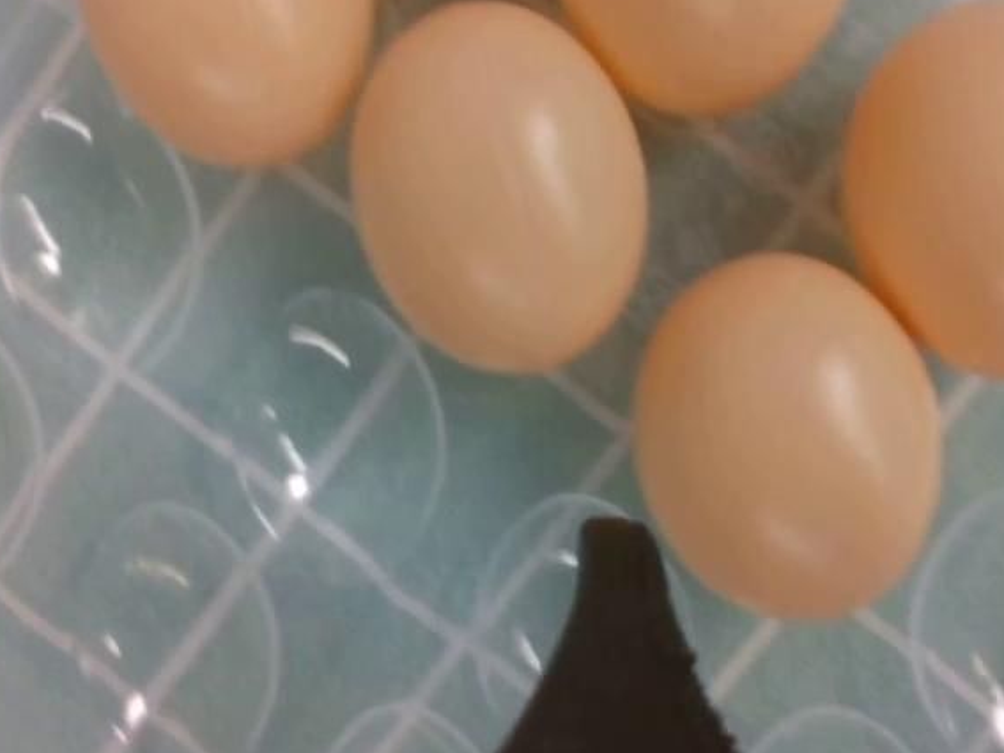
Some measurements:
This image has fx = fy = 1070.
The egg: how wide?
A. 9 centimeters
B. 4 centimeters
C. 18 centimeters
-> B.
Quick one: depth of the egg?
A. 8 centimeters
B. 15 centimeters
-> B.
